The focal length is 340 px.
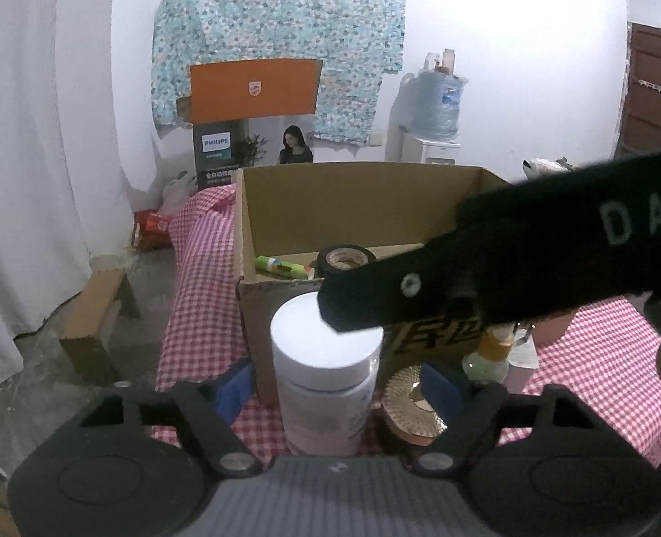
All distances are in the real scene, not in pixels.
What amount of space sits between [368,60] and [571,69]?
1.60 m

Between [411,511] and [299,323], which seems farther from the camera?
[299,323]

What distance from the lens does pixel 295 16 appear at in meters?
1.40

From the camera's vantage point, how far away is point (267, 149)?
1133 millimetres

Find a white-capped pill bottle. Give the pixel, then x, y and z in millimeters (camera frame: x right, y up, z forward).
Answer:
(326, 374), at (-2, -43, 132)

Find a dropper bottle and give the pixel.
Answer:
(491, 356)

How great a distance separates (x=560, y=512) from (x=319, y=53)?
1.92 m

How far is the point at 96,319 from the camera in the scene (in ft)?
2.24

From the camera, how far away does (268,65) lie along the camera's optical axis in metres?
0.96

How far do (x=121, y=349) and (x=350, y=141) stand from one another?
1542mm

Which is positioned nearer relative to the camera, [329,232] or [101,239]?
[329,232]

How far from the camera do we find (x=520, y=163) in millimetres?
2048

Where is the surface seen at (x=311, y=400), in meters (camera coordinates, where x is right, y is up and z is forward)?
(-0.009, -0.058, 0.141)

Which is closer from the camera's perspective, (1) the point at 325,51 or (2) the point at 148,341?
(2) the point at 148,341

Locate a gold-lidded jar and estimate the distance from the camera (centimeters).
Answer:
(413, 404), 18.3 centimeters

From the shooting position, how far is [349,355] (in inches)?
5.33

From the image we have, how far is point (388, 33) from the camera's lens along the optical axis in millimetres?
1519

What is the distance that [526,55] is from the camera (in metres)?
1.63

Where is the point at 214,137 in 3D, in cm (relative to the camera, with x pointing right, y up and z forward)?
(-39.3, 44.8, 103.7)

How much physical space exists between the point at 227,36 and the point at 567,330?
185.8 cm

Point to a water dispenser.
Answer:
[438, 113]

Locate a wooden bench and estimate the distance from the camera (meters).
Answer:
[94,319], 0.679 meters
